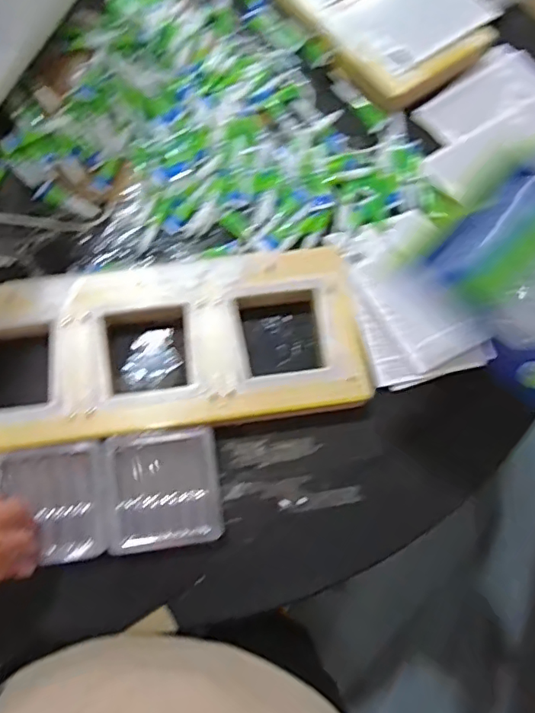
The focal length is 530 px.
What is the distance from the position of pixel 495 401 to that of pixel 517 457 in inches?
33.17

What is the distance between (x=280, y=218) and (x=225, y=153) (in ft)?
0.331

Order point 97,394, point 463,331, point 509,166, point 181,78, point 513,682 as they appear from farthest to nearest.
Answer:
1. point 513,682
2. point 181,78
3. point 463,331
4. point 97,394
5. point 509,166

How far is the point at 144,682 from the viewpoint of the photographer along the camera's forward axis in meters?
0.412

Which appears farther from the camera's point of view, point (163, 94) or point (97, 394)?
point (163, 94)

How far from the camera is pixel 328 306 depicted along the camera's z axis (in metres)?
0.553

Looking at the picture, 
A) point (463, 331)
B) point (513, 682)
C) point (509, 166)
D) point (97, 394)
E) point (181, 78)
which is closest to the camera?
point (509, 166)

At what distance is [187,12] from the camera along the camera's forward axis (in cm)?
67.5

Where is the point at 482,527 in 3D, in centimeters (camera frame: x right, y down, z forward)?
(49.9, 39.7, 130.2)

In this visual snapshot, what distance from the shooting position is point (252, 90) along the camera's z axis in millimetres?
645

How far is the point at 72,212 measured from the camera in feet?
1.953

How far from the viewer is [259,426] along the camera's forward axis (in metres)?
0.550

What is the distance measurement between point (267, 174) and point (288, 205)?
0.046 meters

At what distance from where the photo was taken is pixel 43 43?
61.0cm

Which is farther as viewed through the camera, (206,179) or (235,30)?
(235,30)

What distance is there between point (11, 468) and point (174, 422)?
158 millimetres

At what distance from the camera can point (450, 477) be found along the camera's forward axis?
21.48 inches

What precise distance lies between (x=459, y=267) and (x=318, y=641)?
3.749ft

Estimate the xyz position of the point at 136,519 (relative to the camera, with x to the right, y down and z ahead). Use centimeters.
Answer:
(-12.1, 15.1, 49.3)

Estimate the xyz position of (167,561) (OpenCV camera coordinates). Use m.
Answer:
(-0.094, 0.190, 0.501)

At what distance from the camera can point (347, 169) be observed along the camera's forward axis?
62.6cm

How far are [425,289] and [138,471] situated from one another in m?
0.357
